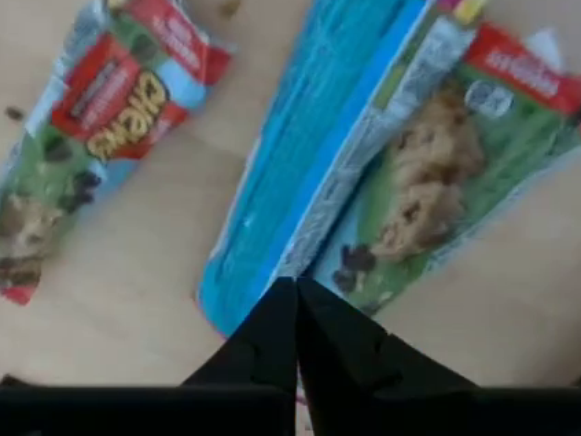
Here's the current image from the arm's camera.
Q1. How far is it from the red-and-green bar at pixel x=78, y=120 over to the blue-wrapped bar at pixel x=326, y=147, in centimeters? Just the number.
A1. 7.6

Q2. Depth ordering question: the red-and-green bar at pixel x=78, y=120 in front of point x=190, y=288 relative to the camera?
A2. yes

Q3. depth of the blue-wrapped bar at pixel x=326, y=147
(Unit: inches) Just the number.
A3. 4.9

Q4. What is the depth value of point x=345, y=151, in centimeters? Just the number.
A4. 12.4

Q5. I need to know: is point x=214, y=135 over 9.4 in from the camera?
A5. no

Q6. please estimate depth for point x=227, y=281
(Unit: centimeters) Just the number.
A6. 15.0

